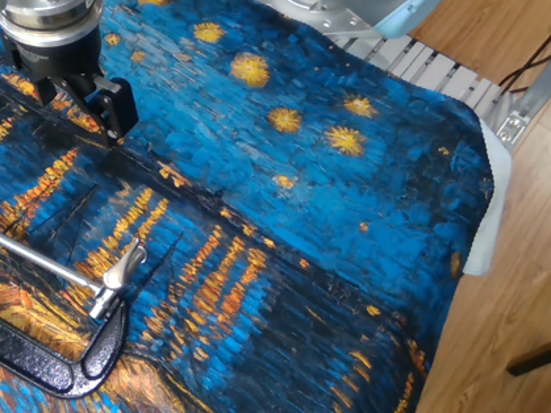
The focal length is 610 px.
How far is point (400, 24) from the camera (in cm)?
86.7
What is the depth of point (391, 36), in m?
0.899
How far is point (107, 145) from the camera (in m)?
0.620
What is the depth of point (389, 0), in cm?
85.9
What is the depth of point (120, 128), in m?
0.569
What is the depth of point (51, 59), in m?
0.510
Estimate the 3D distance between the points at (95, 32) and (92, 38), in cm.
0.7
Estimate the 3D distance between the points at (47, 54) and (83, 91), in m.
0.064
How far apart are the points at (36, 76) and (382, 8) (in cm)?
53.0
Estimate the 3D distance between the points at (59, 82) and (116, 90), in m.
0.058
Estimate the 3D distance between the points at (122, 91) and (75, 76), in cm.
4.5
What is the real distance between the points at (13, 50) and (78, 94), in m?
0.087
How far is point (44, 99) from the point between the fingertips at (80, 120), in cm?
4.6
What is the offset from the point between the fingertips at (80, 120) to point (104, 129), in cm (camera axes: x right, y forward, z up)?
3.4, -5.7, -1.4
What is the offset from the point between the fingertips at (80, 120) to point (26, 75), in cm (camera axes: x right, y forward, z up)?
-4.9, -3.0, 4.3
